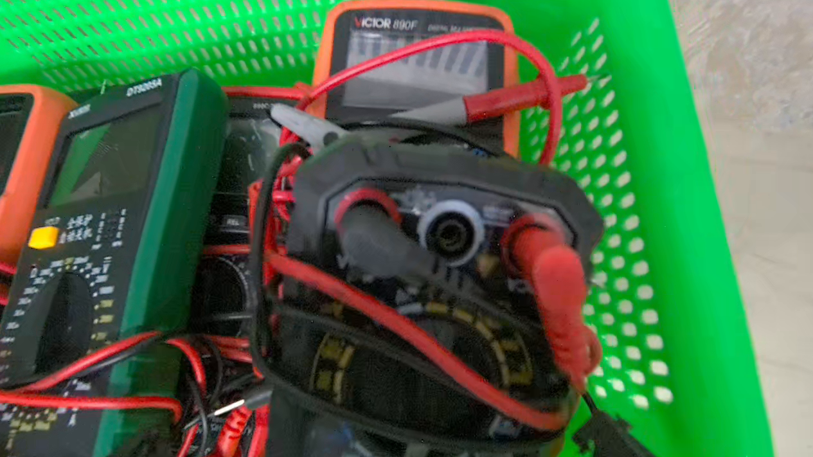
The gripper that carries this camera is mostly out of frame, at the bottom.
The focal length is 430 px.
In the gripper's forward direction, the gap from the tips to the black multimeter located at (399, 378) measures 0.005m.
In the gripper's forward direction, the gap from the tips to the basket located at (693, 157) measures 0.063m.
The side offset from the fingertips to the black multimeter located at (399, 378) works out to 0.004m to the right.
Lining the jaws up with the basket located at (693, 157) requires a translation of 0.096m to the right and 0.041m up.
